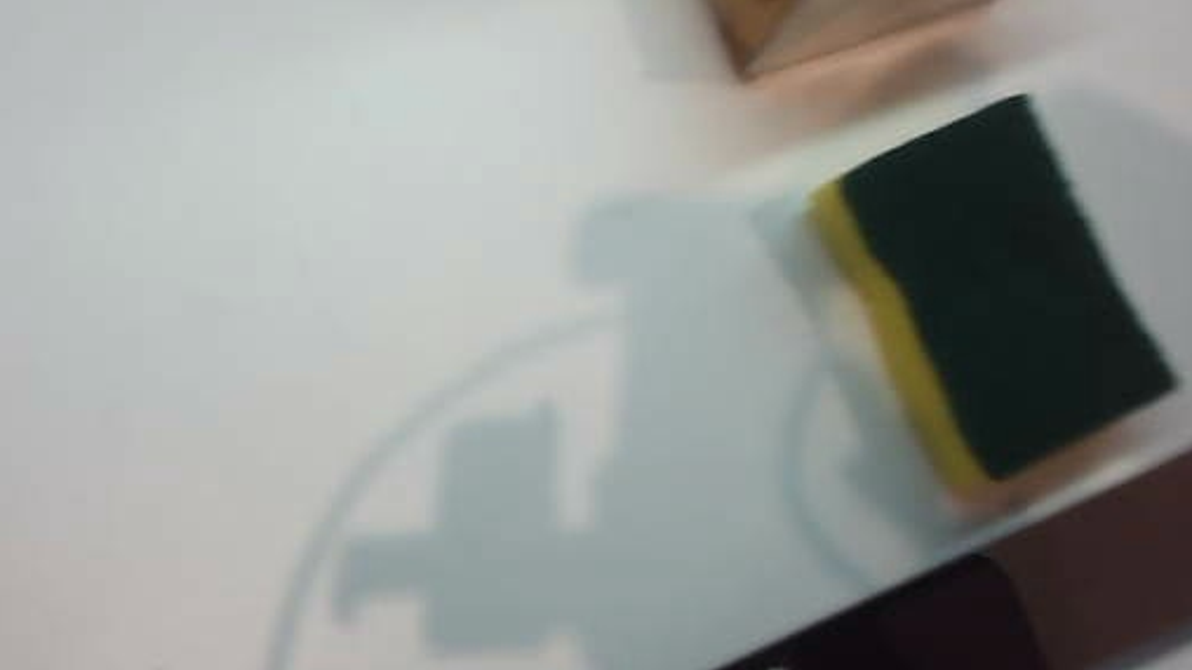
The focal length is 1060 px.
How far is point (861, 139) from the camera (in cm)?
35.2
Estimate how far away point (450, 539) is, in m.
0.311
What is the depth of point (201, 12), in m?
0.329
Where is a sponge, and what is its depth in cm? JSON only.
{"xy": [1014, 342], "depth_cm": 31.6}
